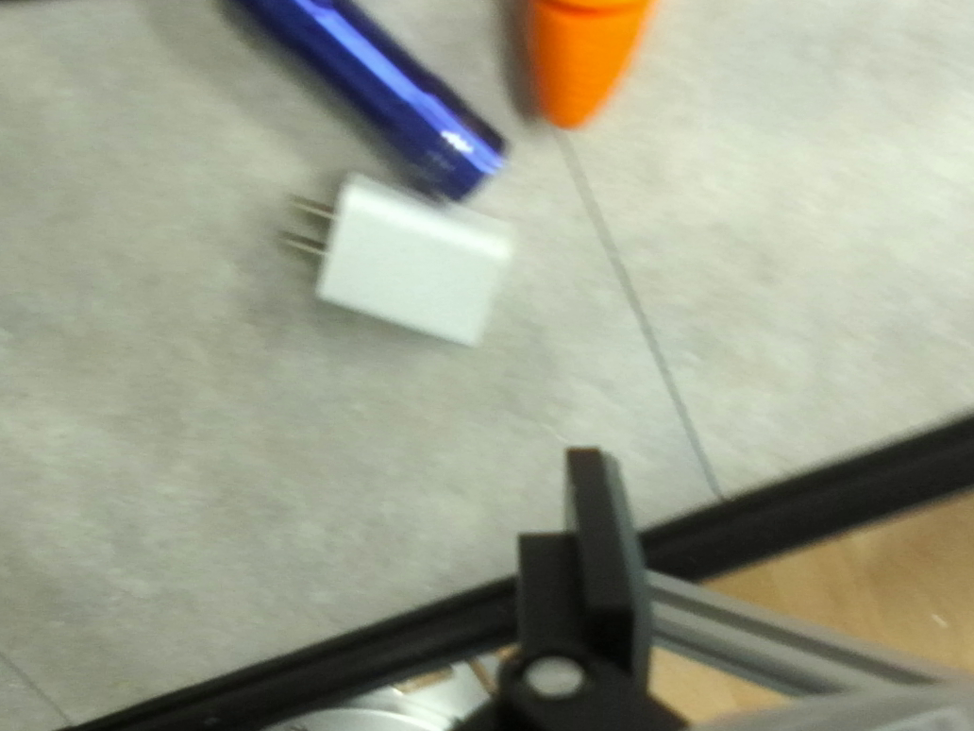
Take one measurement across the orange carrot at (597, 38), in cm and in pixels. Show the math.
Physical size ≈ 3.2 cm
Edge pixels: (525, 38), (642, 38)
Apparent size = 642 - 525 = 117 px
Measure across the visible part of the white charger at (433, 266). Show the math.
Physical size ≈ 5.4 cm
Edge pixels: (329, 233), (499, 287)
Apparent size = √((499 - 329)² + (287 - 233)²) = 178 px
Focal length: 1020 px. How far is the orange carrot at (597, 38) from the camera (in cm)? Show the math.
Distance from the camera = focal length · physical size / apparent size = 1020 · 3.2 / 117 = 27.9 cm
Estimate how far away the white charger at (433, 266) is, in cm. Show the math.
Distance from the camera = focal length · physical size / apparent size = 1020 · 5.4 / 178 = 30.9 cm
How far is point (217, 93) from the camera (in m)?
0.306
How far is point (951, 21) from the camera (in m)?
0.299
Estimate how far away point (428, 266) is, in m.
0.312
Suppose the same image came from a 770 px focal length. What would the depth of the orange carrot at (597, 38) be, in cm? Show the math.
Distance from the camera = focal length · physical size / apparent size = 770 · 3.2 / 117 = 21.1 cm
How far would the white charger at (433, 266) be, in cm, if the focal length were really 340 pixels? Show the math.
Distance from the camera = focal length · physical size / apparent size = 340 · 5.4 / 178 = 10.3 cm
